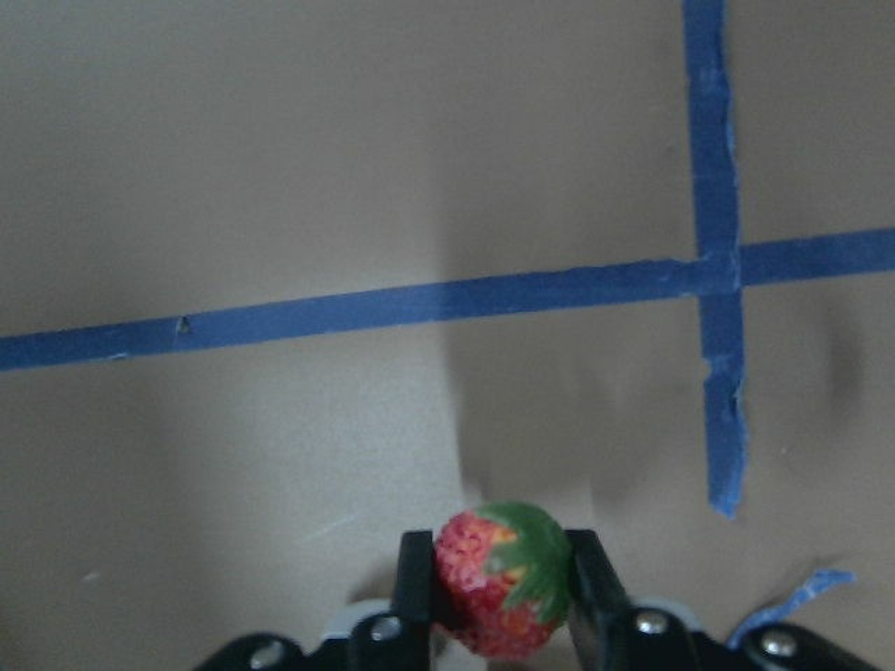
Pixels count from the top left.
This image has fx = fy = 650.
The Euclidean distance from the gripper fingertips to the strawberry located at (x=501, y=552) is 20 millimeters.
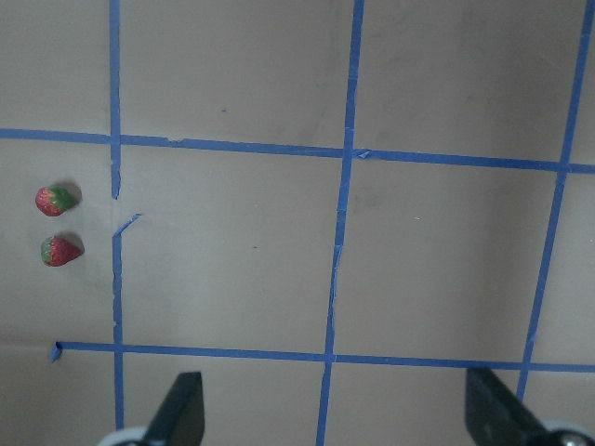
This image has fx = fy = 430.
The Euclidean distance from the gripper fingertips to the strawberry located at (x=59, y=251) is 384 millimeters.
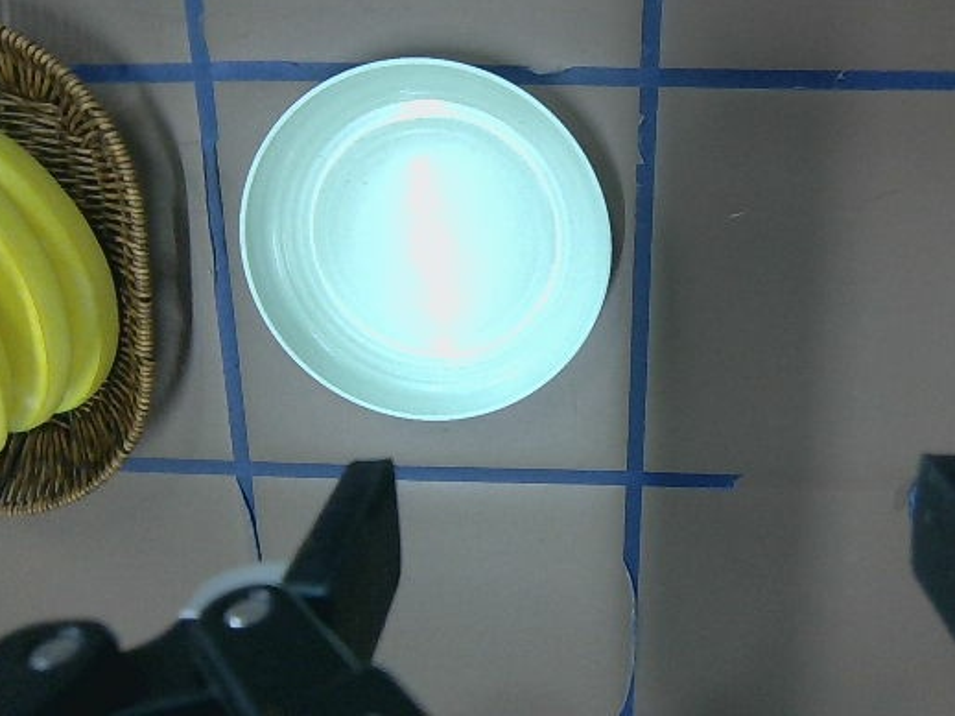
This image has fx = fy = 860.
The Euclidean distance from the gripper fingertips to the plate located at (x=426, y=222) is 335 millimeters.
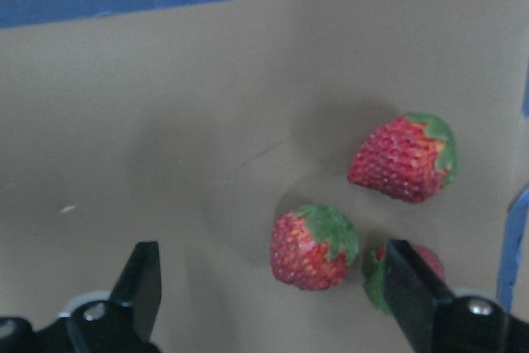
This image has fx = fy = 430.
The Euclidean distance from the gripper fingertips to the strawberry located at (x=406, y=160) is 59 millimeters.
